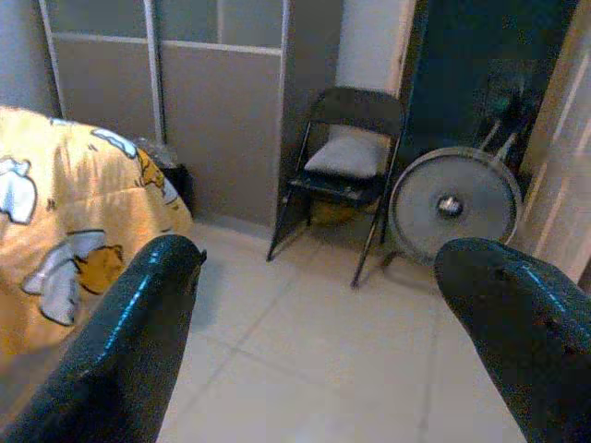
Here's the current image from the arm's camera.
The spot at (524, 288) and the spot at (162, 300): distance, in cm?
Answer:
approximately 7.0 centimetres
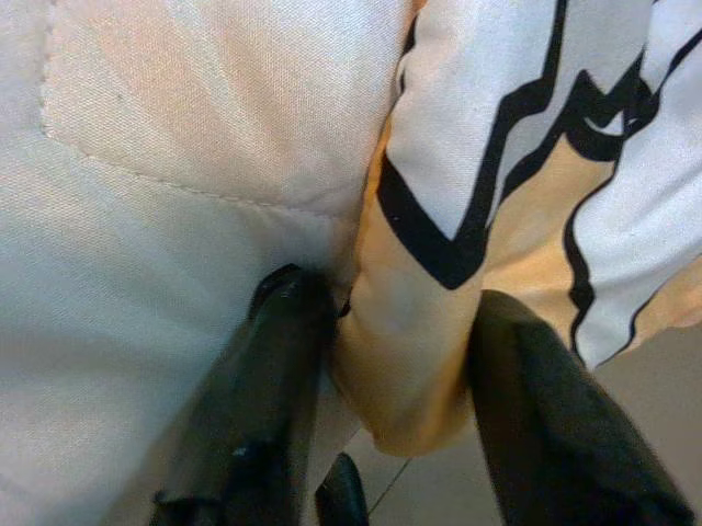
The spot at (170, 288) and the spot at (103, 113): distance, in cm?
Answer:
approximately 3.0 centimetres
